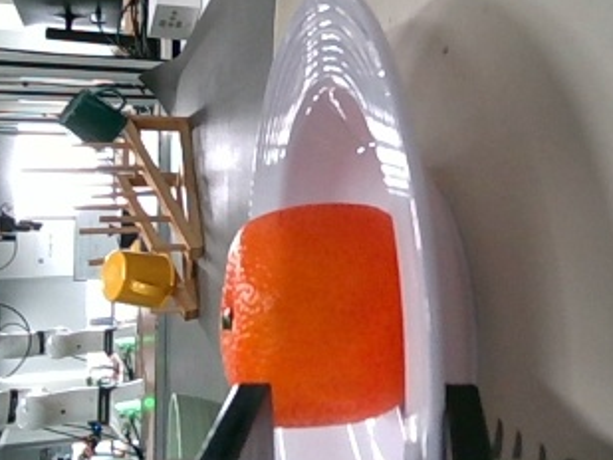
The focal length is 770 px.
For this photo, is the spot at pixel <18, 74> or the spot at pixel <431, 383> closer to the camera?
the spot at pixel <431, 383>
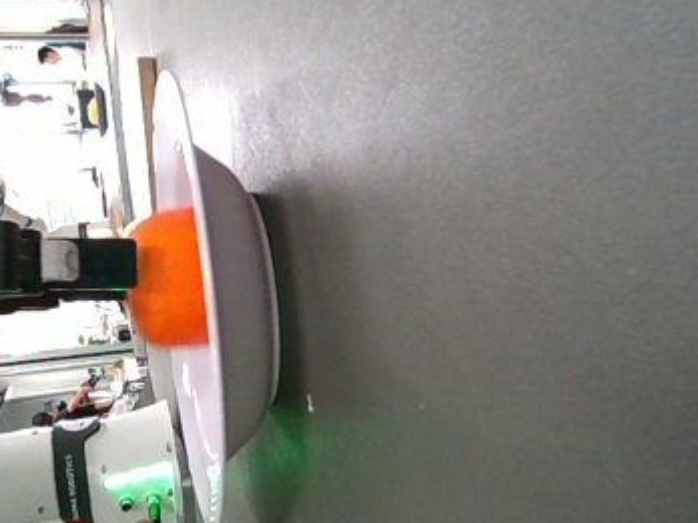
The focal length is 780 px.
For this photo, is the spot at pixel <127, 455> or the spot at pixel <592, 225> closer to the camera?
the spot at pixel <592, 225>
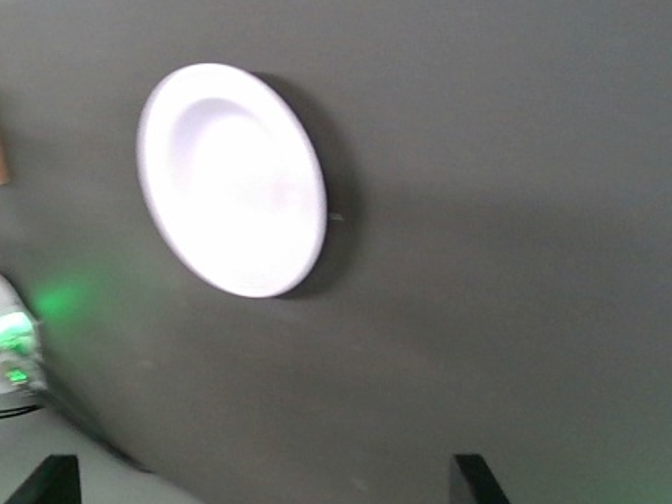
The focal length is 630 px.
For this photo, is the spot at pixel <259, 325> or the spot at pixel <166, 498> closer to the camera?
the spot at pixel <259, 325>
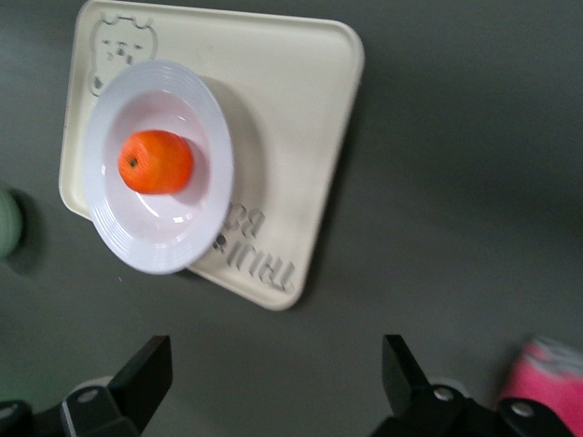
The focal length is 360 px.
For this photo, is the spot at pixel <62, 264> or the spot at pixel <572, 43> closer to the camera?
the spot at pixel <572, 43>
